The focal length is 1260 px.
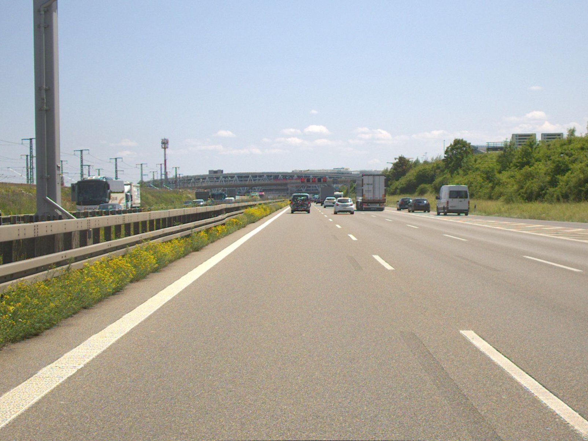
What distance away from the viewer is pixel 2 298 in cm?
1219

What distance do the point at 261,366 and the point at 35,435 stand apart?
11.2 feet

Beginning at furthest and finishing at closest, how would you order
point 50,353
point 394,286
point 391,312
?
point 394,286 > point 391,312 > point 50,353

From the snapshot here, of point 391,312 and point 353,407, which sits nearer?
point 353,407

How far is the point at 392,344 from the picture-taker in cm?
1257

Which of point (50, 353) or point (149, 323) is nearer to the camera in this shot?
point (50, 353)

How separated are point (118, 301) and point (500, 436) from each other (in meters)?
10.3

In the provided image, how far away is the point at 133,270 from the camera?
19329mm

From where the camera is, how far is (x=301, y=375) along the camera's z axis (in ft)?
34.0

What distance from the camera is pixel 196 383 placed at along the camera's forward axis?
390 inches

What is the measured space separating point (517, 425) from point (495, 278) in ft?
45.7

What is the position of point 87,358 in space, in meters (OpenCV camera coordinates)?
(-1.87, 1.24, 11.43)

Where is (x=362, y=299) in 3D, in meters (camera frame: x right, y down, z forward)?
(0.97, 1.10, 17.69)

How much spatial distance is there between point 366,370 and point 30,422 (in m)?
3.31

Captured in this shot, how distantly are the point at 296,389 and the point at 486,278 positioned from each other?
41.9ft

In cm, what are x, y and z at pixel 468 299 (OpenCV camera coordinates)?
(245, 111, 1766)

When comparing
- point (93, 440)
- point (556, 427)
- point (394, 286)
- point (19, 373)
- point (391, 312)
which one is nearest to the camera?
point (93, 440)

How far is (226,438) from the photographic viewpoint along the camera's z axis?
7.72m

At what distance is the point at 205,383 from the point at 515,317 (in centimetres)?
636

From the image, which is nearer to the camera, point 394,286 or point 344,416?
point 344,416

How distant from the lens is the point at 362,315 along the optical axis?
51.1 ft

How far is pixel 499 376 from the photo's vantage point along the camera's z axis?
10.4m

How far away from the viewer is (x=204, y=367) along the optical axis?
1092 centimetres
